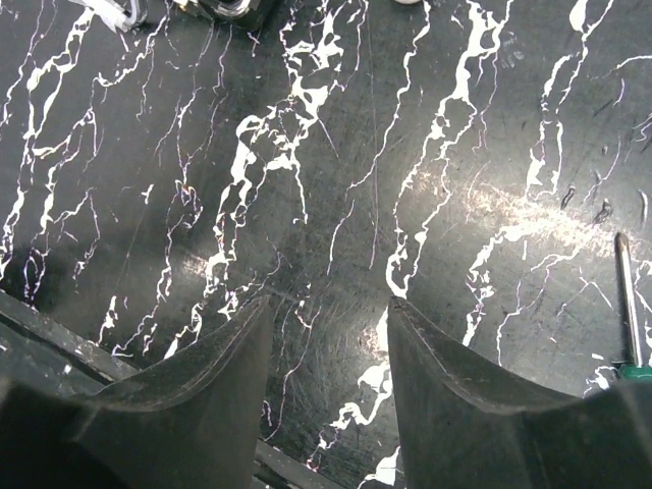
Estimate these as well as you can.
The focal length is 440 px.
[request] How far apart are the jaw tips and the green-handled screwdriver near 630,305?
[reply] 20.0 cm.
